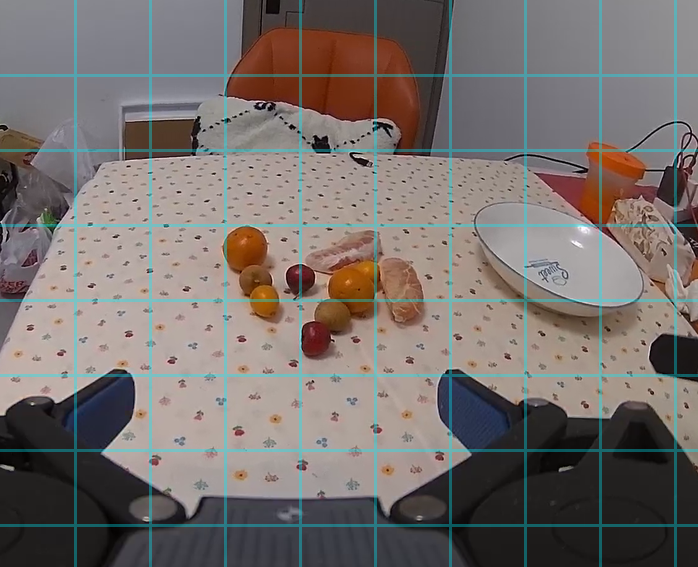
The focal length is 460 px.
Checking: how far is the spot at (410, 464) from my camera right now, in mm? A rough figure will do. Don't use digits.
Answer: two hundred seventy-one millimetres
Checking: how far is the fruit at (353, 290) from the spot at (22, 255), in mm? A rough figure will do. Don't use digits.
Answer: one thousand four hundred forty-three millimetres
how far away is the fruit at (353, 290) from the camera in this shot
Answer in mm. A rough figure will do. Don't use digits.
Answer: three hundred sixty-eight millimetres
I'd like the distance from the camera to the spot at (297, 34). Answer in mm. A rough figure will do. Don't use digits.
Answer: one thousand thirty-four millimetres
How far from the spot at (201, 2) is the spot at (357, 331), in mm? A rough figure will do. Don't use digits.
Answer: one thousand six hundred eighteen millimetres
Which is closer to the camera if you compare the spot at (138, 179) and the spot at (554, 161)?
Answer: the spot at (138, 179)
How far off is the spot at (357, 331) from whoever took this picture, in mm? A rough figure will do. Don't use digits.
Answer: three hundred sixty-seven millimetres
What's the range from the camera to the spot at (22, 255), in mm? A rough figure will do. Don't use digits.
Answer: one thousand two hundred eighty-five millimetres
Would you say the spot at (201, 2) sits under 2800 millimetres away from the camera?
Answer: yep
